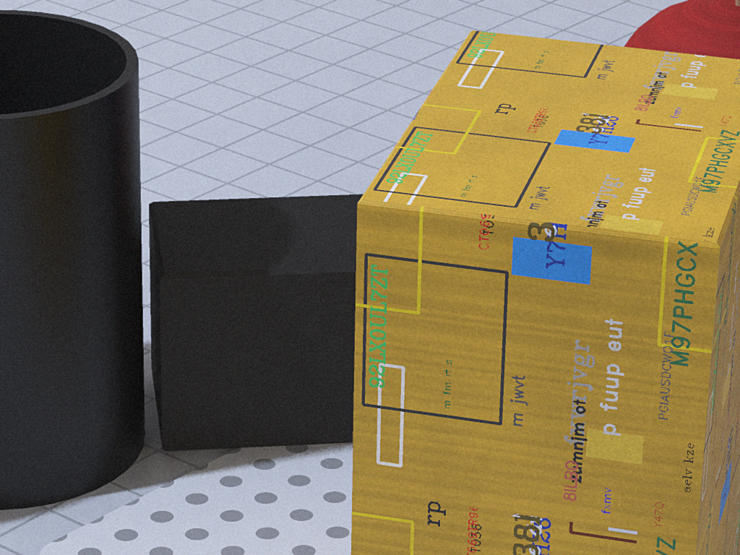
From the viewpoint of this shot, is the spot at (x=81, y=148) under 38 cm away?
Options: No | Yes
No

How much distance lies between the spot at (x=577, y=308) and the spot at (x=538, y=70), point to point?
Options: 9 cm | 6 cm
9 cm

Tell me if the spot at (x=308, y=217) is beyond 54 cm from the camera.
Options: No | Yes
Yes

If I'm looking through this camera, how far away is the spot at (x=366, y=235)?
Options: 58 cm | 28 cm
58 cm

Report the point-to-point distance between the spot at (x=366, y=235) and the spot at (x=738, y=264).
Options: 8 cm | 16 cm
8 cm

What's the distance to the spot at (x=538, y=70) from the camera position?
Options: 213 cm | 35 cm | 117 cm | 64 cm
64 cm

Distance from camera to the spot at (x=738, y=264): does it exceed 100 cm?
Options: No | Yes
No

